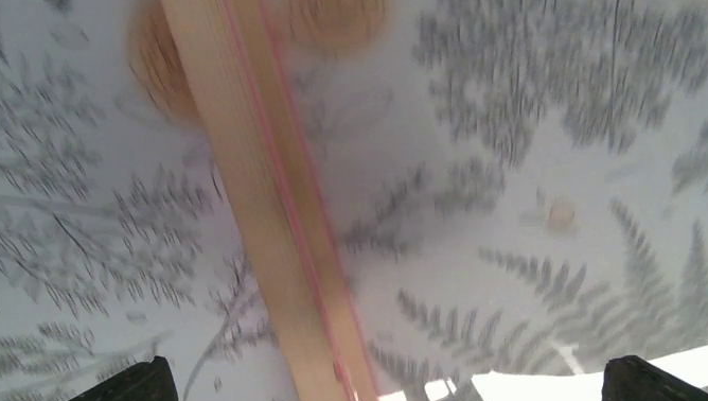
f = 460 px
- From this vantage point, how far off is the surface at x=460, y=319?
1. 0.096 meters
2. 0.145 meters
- 2
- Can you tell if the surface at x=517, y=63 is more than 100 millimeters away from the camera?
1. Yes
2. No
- 1
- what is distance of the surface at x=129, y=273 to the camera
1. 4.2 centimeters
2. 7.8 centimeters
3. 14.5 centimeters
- 3
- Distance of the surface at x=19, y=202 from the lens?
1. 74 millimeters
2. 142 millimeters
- 2
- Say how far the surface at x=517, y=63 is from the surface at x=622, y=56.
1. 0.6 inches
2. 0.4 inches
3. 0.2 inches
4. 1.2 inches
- 4
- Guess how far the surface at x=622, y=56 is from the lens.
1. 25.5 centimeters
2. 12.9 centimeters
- 2
